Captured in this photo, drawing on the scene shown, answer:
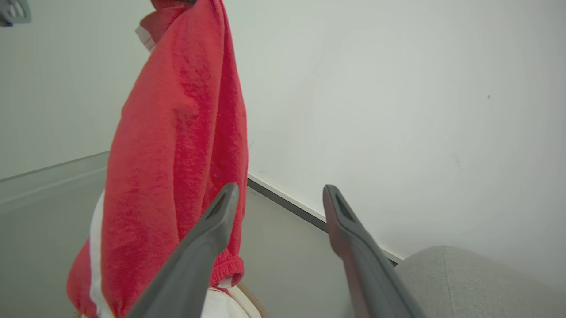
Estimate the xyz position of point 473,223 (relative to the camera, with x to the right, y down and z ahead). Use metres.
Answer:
(0.531, 0.134, 0.577)

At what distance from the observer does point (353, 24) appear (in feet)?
1.871

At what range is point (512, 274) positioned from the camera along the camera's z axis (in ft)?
1.088

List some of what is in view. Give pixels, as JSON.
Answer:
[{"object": "hanging red garment", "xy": [177, 132]}]

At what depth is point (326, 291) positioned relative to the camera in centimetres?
62.9

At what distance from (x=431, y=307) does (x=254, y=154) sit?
739 millimetres

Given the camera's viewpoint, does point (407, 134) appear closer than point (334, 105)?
Yes

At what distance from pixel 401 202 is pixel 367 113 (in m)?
0.294

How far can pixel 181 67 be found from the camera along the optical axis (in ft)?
0.474

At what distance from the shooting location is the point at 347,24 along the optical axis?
57.7 cm

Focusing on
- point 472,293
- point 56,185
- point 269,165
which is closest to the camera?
point 472,293

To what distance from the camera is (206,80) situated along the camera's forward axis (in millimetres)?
151

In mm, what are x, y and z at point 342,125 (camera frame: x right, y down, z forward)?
(191, -158, 677)

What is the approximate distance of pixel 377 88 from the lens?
1.947 ft

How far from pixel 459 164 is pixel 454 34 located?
0.315 m

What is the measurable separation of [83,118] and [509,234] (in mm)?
1238

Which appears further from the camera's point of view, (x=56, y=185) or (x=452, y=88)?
(x=56, y=185)

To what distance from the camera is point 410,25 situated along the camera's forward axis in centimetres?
50.8
